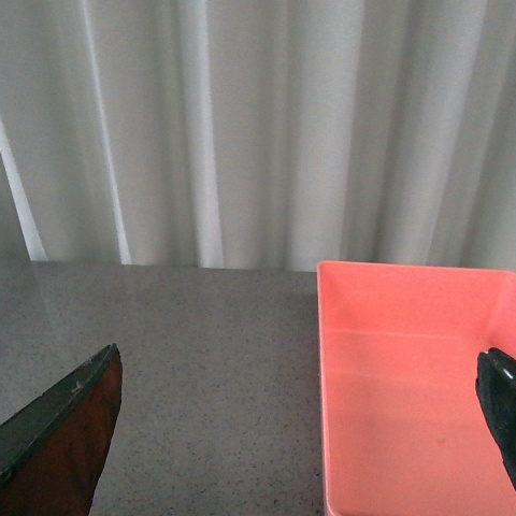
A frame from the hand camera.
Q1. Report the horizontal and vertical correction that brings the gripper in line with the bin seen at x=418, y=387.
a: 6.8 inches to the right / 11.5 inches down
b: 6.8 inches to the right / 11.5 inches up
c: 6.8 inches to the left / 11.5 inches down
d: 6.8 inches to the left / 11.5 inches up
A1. a

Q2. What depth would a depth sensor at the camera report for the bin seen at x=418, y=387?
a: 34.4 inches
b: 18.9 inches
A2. b

